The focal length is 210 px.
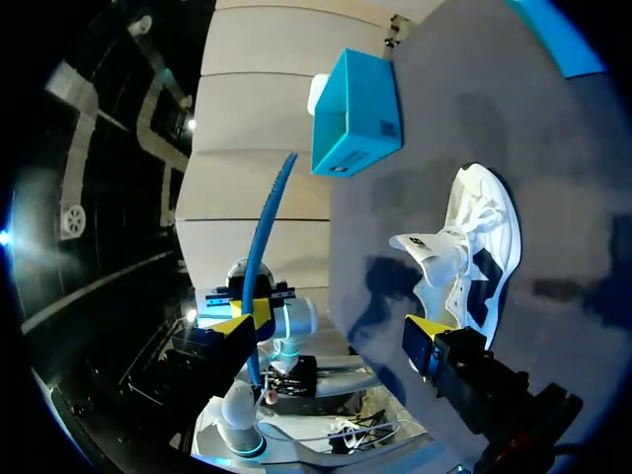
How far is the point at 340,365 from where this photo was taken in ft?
5.595

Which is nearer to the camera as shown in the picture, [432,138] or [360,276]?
[432,138]

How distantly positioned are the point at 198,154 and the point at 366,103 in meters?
1.878

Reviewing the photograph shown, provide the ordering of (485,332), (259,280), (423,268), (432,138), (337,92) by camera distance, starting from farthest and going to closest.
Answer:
(337,92) → (432,138) → (259,280) → (485,332) → (423,268)

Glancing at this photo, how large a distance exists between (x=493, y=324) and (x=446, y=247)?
0.154 metres

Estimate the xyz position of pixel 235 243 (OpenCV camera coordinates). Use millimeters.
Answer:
(-797, 3, 1635)

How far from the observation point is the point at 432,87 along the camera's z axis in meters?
0.300

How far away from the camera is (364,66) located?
387 mm

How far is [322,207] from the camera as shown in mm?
1767

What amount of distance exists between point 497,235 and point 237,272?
41.0 centimetres

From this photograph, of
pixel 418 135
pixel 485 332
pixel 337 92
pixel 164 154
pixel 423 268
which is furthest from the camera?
pixel 164 154

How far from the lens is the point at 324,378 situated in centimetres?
155.0

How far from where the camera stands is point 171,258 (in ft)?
15.676

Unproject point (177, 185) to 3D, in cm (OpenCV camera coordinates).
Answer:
(-433.3, -164.7, 458.3)

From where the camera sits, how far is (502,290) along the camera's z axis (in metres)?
0.210

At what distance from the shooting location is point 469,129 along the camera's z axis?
247 millimetres

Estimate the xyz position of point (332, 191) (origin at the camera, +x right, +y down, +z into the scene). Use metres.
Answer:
(0.012, -0.244, 0.955)

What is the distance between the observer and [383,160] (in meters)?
0.518

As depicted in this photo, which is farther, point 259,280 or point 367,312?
point 367,312

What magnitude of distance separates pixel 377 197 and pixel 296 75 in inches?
69.02

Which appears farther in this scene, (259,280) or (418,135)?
(418,135)

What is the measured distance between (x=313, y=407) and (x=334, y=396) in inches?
13.59

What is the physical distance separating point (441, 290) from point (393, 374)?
1.144ft
